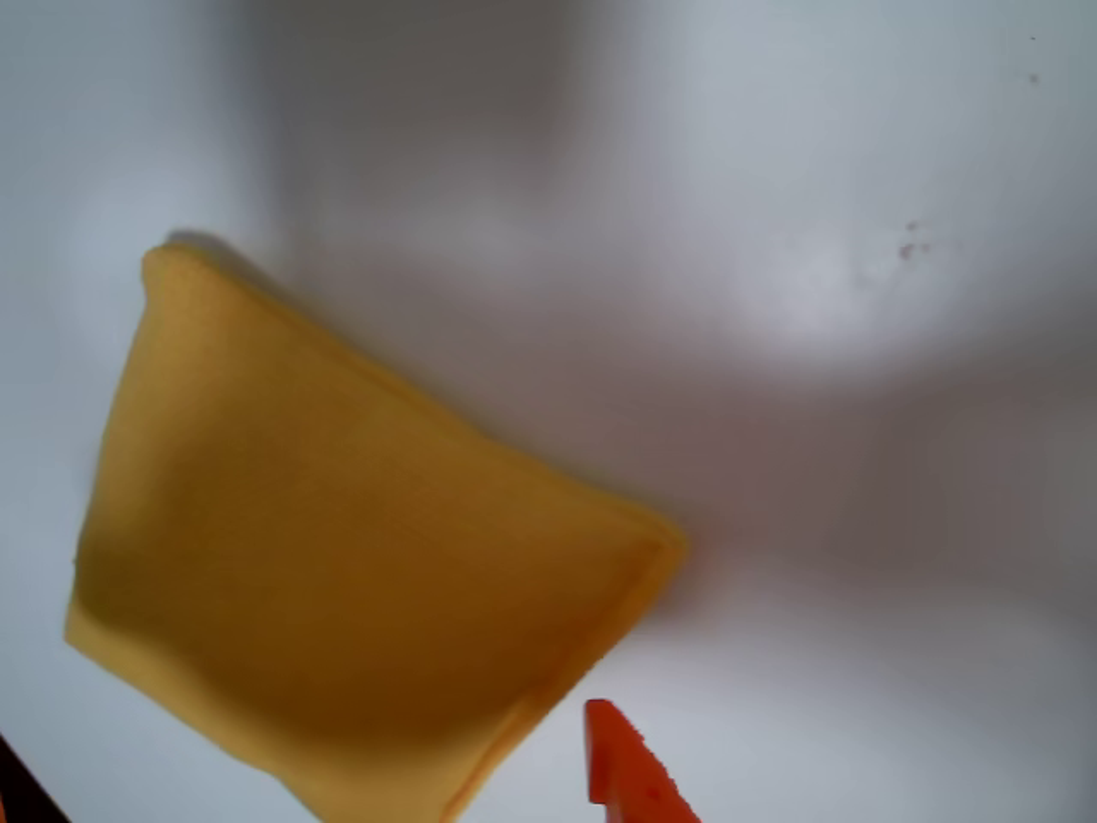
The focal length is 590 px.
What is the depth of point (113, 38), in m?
0.10
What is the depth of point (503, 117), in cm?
9.4
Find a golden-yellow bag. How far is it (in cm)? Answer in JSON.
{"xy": [360, 590], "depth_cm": 12.8}
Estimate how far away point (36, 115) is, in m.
0.10
